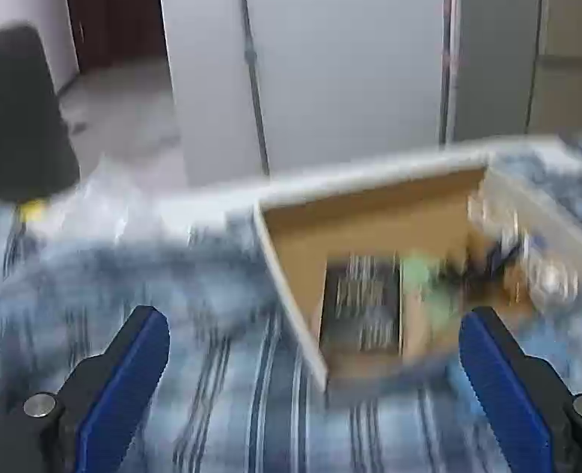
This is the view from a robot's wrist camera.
The distance from the camera to the surface at <417, 131> is 5.1 ft.
The distance from the camera to the surface at <63, 81> is 10.9 ft.
The distance from the camera to the surface at <378, 284> is 0.9 ft.
The distance from the camera to the surface at <283, 432> is 0.9 ft.
The distance from the camera to the surface at <191, 370> is 1.0 ft.
